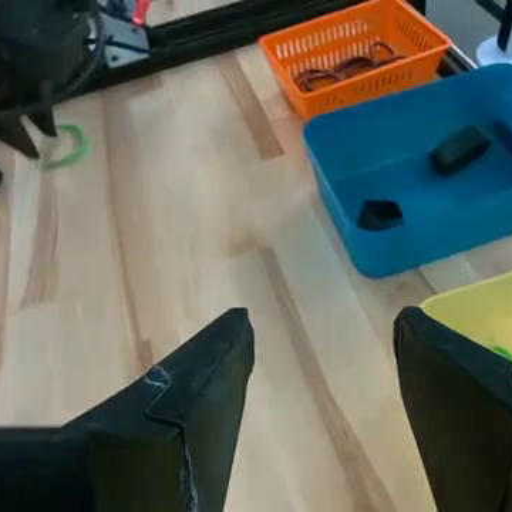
In standard image coordinates, is the x value of the blue bin located at 371,141 greater than half the image width?
yes
Is a leftward sweep from the image centre the one that risks meeting the orange basket located at 334,37?
no
In normalised coordinates running from -1 at the right edge to +1 at the left edge, is the blue bin located at 371,141's horizontal coordinate positive or negative?
negative
